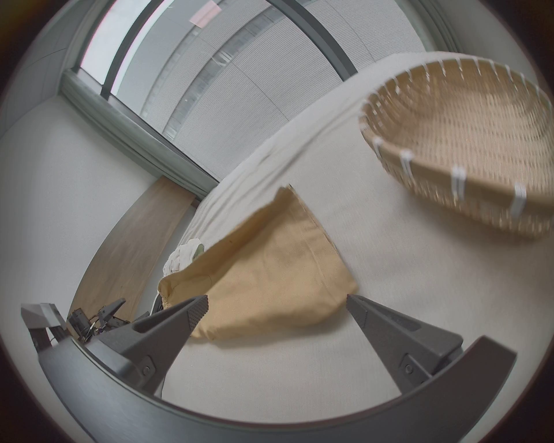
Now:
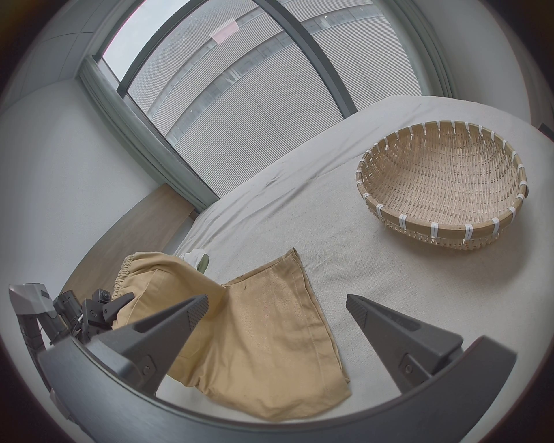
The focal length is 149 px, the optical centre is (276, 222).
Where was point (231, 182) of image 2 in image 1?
[229, 164]
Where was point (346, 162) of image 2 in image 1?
[348, 120]
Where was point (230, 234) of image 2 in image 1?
[223, 219]
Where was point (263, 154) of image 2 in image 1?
[259, 131]
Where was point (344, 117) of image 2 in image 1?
[344, 81]
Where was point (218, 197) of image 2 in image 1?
[218, 182]
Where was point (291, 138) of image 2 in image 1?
[288, 110]
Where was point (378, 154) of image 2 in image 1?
[388, 97]
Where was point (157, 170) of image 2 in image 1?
[152, 163]
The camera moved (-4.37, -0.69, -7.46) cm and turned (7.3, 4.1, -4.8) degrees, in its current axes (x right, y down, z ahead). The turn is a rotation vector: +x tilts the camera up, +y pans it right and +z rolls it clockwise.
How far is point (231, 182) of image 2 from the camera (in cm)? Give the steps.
In image 1: (229, 164)
Lens distortion: small
Corrected for the turn = (229, 164) rotated by (-7.3, -4.1, 4.8) degrees = (223, 180)
Shift in x = 223 - 231 = -8 px, too small to triangulate
Estimated depth ≈ 133.1 cm
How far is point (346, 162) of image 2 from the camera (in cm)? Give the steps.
In image 1: (348, 120)
Lens distortion: too large to triangulate
Estimated depth ≈ 42.7 cm
